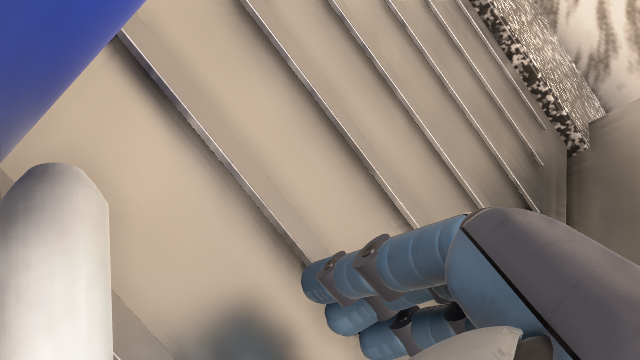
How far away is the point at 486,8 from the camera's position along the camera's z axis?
56.7cm

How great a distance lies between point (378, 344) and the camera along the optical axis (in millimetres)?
181

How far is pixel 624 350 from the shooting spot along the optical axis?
0.214 feet

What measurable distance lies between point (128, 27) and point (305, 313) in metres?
0.12

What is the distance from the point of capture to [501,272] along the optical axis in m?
0.10

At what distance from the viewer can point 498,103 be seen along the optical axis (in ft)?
1.55

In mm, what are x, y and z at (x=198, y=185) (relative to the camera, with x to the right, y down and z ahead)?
(-41, 2, 190)

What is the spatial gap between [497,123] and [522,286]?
39.4cm

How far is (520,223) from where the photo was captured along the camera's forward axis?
4.08 inches

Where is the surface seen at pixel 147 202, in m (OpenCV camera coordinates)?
(-0.052, 0.007, 0.172)

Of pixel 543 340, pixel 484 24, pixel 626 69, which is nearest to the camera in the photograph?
pixel 543 340

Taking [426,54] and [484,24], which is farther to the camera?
[484,24]

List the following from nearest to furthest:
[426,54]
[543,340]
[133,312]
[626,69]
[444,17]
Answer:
[543,340], [133,312], [426,54], [444,17], [626,69]

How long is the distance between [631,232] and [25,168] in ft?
1.40

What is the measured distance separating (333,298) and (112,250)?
0.215ft

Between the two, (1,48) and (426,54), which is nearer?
(1,48)

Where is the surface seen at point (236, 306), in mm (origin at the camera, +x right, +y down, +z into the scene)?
(-26, 40, 179)

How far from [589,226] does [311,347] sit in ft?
1.19

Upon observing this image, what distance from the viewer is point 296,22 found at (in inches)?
11.36

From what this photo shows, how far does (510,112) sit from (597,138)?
18.2 cm

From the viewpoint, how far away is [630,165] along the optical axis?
515mm

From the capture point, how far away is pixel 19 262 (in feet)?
0.39

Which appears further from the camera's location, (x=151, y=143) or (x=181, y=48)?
(x=181, y=48)
